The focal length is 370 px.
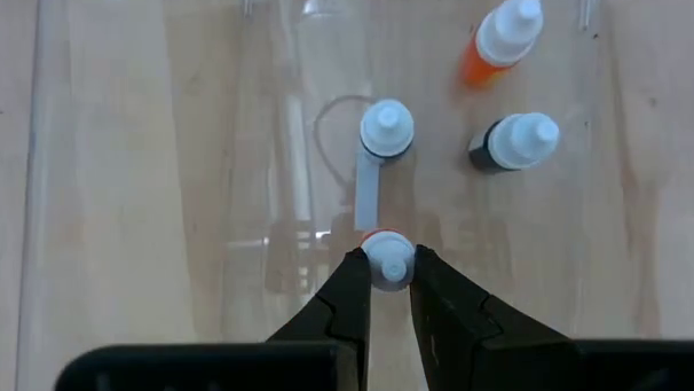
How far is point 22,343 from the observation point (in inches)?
6.28

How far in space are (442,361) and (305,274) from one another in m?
0.080

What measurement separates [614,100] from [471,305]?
0.114 meters

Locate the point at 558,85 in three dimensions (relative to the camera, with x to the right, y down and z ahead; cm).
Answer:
(7.9, -4.1, 13.6)

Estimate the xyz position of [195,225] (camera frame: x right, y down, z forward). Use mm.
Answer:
(-62, 12, 151)

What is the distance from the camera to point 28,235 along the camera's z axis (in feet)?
0.518

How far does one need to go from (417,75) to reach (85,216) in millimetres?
148

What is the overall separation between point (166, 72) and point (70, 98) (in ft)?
0.143

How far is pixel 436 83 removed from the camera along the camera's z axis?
0.140 metres

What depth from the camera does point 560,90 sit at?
0.446 feet

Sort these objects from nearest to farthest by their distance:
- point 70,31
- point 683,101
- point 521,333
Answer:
point 521,333 → point 683,101 → point 70,31

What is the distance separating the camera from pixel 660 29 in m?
0.132

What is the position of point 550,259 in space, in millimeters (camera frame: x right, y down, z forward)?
(76, 24, 138)

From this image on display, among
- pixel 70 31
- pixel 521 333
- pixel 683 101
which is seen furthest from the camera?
pixel 70 31

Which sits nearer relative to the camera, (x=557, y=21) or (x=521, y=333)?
(x=521, y=333)

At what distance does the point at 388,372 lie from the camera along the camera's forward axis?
0.144 m

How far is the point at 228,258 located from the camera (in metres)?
0.150

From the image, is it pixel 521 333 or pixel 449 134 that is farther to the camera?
pixel 449 134

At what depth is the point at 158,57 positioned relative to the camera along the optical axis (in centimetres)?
15.1

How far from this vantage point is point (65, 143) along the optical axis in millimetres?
155

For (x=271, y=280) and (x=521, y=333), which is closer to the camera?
(x=521, y=333)

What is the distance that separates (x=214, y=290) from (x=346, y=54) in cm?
10.7

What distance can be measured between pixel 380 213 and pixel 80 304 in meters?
0.132
